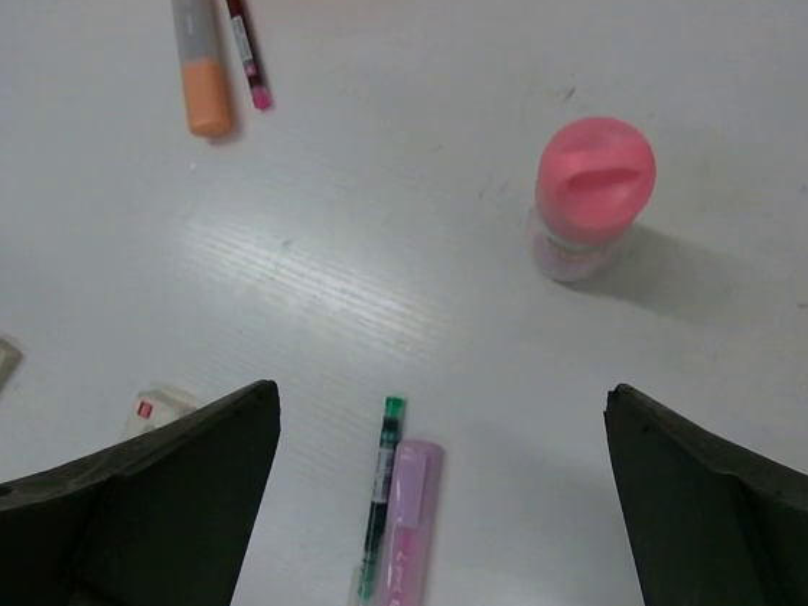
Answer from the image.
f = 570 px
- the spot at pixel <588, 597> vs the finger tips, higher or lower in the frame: lower
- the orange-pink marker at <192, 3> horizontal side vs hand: left
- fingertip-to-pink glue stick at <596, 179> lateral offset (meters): 0.051 to the right
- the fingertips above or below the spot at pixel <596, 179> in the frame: below
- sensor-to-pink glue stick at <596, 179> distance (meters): 0.194
